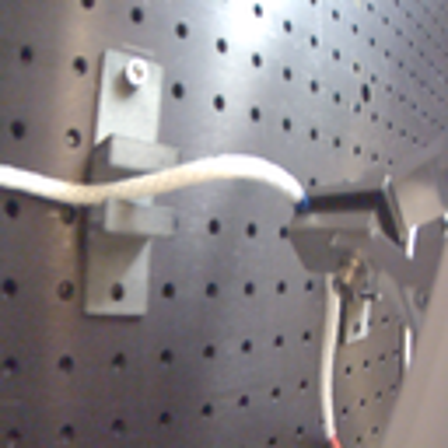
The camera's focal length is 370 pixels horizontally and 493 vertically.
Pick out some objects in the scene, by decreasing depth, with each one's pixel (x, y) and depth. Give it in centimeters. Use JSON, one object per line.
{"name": "silver screw", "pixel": [138, 71], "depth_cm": 15.3}
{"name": "gray metal bracket", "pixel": [120, 232], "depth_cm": 13.0}

